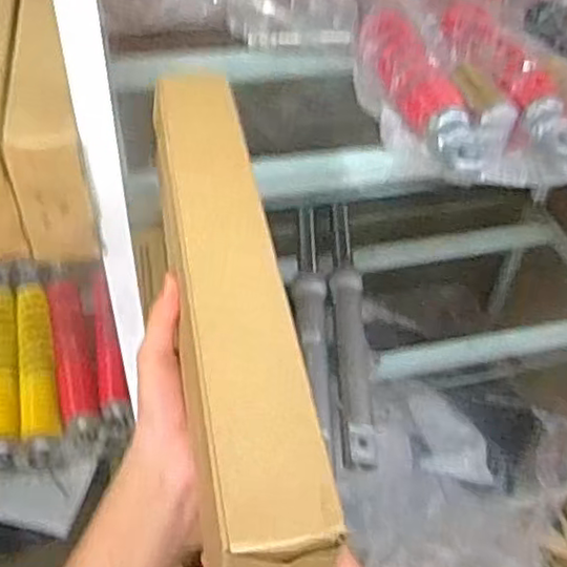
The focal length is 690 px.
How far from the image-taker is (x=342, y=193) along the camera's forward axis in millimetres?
737

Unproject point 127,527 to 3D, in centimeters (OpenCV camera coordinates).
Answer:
(-9.6, 15.1, 42.5)

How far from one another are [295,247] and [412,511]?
19.58 inches

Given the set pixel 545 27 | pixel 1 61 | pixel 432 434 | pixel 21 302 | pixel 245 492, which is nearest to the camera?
pixel 245 492

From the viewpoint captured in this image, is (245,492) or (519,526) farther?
(519,526)

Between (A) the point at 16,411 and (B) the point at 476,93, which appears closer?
(B) the point at 476,93

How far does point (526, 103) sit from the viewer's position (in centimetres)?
69.6

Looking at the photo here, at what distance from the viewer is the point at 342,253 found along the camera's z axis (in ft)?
3.472

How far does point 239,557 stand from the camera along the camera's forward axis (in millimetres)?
277

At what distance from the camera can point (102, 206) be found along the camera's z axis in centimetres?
55.1

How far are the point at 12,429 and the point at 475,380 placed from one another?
0.713 m

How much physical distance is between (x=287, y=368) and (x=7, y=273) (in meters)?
0.786

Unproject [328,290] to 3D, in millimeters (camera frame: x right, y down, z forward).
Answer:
(66, 10, 1006)

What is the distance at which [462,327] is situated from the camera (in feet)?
4.509

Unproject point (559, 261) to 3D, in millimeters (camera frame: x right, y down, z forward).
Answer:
(487, -38, 1198)

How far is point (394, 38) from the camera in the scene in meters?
0.751

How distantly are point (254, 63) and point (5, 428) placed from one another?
0.533 metres

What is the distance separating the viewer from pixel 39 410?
84.7 centimetres

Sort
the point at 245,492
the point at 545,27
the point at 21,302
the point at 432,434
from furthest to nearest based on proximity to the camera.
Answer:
the point at 432,434, the point at 21,302, the point at 545,27, the point at 245,492

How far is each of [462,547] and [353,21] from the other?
2.894 ft

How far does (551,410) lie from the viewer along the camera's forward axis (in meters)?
1.159

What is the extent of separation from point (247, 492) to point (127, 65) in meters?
0.692

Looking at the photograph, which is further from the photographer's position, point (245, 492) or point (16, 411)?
point (16, 411)
